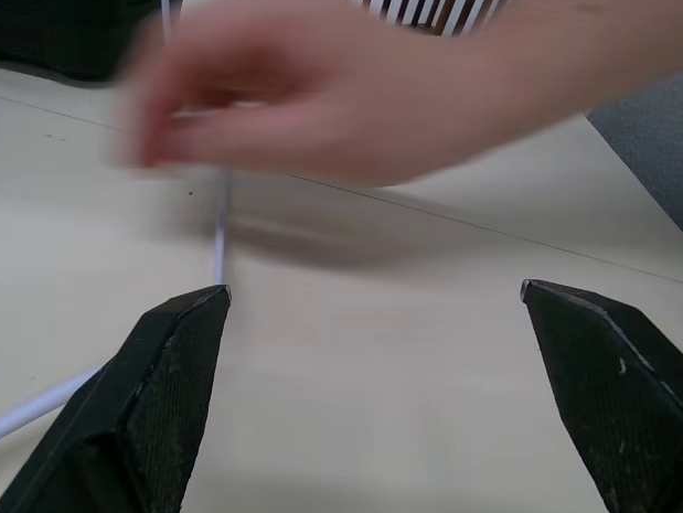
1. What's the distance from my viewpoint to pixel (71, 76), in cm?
roughly 26.7 cm
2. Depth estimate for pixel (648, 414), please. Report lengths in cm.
roughly 6.3 cm
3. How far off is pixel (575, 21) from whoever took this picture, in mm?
roughly 150 mm
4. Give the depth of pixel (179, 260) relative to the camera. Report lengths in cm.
roughly 18.1 cm
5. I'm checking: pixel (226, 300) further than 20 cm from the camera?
no
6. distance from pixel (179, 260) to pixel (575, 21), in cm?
roughly 17.3 cm
